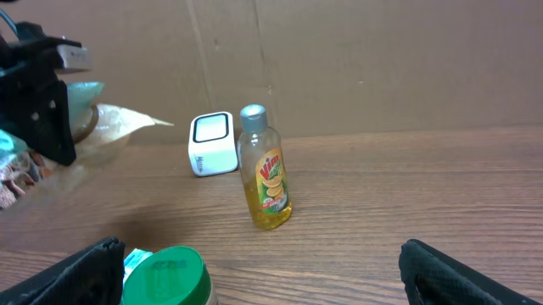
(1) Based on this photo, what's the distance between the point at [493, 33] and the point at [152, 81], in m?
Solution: It comes to 0.695 m.
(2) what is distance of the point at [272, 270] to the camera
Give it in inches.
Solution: I'd say 12.2 in.
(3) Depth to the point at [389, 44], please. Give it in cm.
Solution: About 50.8 cm.
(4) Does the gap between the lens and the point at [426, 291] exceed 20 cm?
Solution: Nope
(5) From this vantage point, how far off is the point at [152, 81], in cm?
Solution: Maybe 66.5 cm.
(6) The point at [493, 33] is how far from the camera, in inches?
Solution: Maybe 18.2 in.
